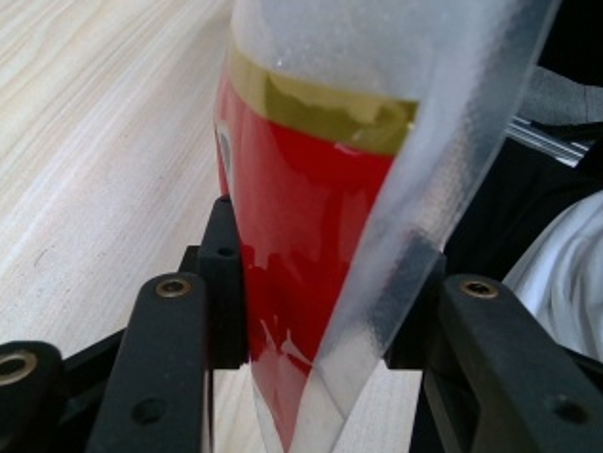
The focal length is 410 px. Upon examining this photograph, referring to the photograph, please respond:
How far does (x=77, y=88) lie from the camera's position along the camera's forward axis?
0.745 ft

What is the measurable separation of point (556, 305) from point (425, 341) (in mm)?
237

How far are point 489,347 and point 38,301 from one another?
0.575 ft

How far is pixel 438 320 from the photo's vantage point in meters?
0.08

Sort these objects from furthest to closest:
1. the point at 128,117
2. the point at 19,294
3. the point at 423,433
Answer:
the point at 423,433, the point at 128,117, the point at 19,294

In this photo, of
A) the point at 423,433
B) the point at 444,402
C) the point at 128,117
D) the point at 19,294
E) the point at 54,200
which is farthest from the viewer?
the point at 423,433

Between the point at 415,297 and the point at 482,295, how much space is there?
0.01 metres

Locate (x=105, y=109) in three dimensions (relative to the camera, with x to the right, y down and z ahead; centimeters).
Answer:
(-11.0, -6.6, 22.5)

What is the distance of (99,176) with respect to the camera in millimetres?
204

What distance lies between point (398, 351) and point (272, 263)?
0.107ft

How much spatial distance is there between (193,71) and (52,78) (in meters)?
0.08

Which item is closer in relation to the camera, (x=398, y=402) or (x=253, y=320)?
(x=253, y=320)

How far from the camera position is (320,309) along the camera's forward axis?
7.6 centimetres

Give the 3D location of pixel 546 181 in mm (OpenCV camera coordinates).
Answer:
(219, -40, 381)

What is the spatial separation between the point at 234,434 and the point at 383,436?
0.208ft

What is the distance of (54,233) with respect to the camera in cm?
18.4

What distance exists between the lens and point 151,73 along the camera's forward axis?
246 millimetres

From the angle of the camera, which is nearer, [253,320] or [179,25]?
[253,320]

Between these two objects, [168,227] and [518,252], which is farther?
[518,252]

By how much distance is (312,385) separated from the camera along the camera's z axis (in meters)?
0.08

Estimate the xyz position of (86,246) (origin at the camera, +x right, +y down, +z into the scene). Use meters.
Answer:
(-0.099, 0.009, 0.185)

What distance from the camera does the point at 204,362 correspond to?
0.06 m

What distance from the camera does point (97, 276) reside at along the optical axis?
0.18 meters
